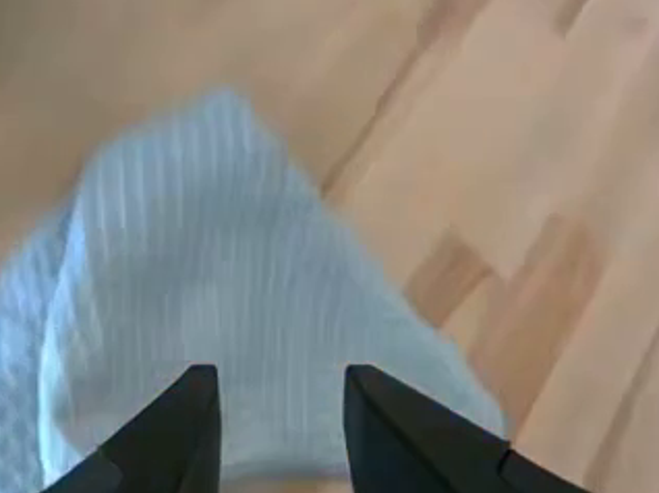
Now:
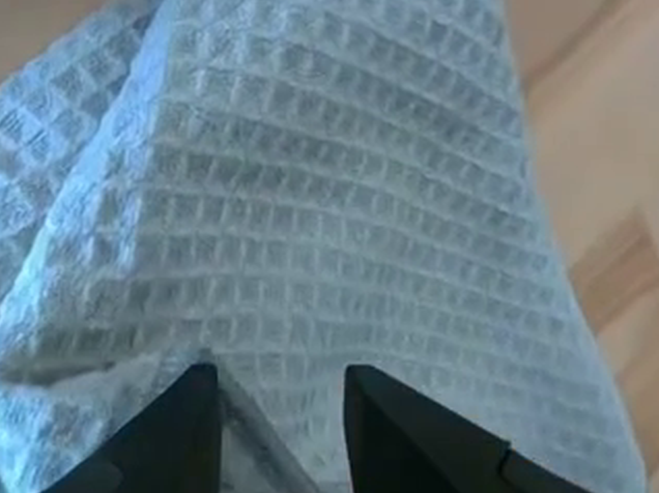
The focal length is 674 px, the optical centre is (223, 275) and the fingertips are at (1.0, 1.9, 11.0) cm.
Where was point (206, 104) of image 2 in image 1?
[112, 248]
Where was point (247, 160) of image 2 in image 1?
[145, 273]
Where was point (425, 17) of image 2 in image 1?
[228, 170]
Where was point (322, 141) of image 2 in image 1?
[187, 253]
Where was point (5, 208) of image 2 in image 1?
[16, 340]
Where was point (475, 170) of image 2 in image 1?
[298, 243]
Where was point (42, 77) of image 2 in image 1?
[21, 263]
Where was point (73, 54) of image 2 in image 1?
[35, 246]
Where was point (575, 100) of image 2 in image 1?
[371, 177]
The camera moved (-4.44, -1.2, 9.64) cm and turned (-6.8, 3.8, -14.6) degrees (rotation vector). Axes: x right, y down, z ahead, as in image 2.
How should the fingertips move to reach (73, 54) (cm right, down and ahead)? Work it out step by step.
In image 1: (35, 246)
Lens distortion: small
Without the rotation = (35, 246) rotated by (6.8, -3.8, 14.6) degrees = (7, 110)
Disparity in x = 7 − 73 = -66 px
Pixels from centre = 7 − 223 = -216 px
Depth = (focal length × move right − pixels from centre × move ahead) ÷ disparity = (674 × (-4.44) − (-216) × 9.64) ÷ (-66) = (-2992.56 − (-2082.24)) ÷ (-66) = -910.32 ÷ (-66) = 13.8 cm
Right of the camera = (x − centre x) × depth ÷ focal length = (73 − 223) × 13.8 ÷ 674 = -3.1 cm
Down from the camera = (y − centre y) × depth ÷ focal length = (54 − 275) × 13.8 ÷ 674 = -4.5 cm
From the fingertips = (right, down, depth) − fingertips = (-3.1, -4.5, 13.8) − (1.0, 1.9, 11.0) = (-4.1, -6.4, 2.8) cm
Between the fingers? no
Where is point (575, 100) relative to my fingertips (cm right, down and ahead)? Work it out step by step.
In image 1: (371, 177)
Lens distortion: small
Without the rotation = (371, 177) rotated by (6.8, -3.8, 14.6) degrees = (358, 132)
Disparity in x = 358 − 575 = -217 px
Pixels from centre = 358 − 223 = 135 px
Depth = (focal length × move right − pixels from centre × move ahead) ÷ disparity = (674 × (-4.44) − 135 × 9.64) ÷ (-217) = (-2992.56 − 1301.4) ÷ (-217) = -4293.96 ÷ (-217) = 19.8 cm
Right of the camera = (x − centre x) × depth ÷ focal length = (575 − 223) × 19.8 ÷ 674 = 10.3 cm
Down from the camera = (y − centre y) × depth ÷ focal length = (100 − 275) × 19.8 ÷ 674 = -5.1 cm
From the fingertips = (right, down, depth) − fingertips = (10.3, -5.1, 19.8) − (1.0, 1.9, 11.0) = (9.3, -7.0, 8.8) cm
Between the fingers? no
